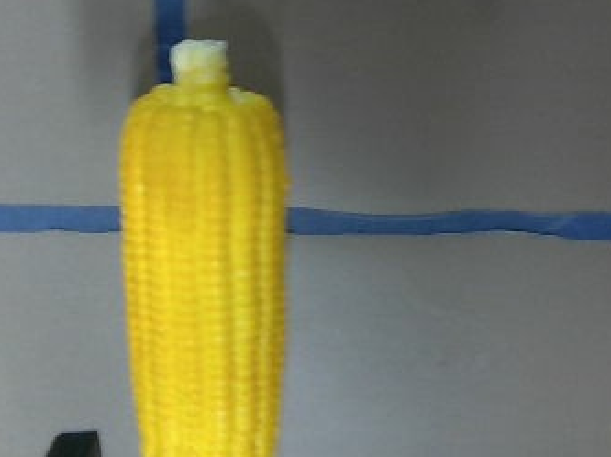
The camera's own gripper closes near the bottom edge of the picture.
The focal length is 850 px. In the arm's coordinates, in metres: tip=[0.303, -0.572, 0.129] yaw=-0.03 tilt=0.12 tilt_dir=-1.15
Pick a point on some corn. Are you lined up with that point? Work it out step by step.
Corn: pixel (204, 182)
Going straight down, the gripper lands at: (306, 219)
Gap right in the image: about -0.032 m
Gap up in the image: about 0.028 m
Image right, in the arm's axes = (cos(yaw), sin(yaw)) = (cos(-0.03), sin(-0.03)) = (1.000, -0.030)
Image up, in the arm's axes = (-sin(yaw), cos(yaw)) = (0.030, 1.000)
Move = gap right * image right + gap up * image up = -0.032 * (1.000, -0.030) + 0.028 * (0.030, 1.000) = (-0.031, 0.029) m
Target = tip + move = (0.303, -0.572) + (-0.031, 0.029) = (0.272, -0.543) m
Distance to move = sqrt((-0.031)^2 + 0.029^2) = 0.042 m
Lined up (within 0.02 m)? 0.042 >= 0.02, so no
